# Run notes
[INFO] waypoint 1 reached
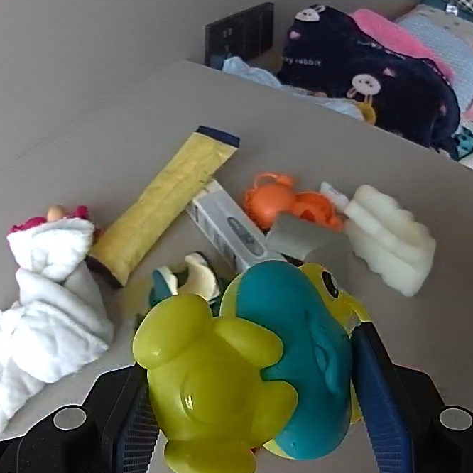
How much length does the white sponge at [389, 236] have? I'd guess 3.1 inches.
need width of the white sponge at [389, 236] Around 1.9 inches across.
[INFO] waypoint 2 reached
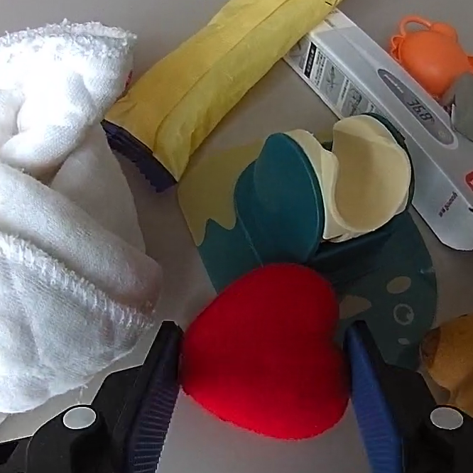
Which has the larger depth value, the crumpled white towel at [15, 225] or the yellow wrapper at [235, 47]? the yellow wrapper
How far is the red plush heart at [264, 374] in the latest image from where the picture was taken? Depth: 4.0 inches.
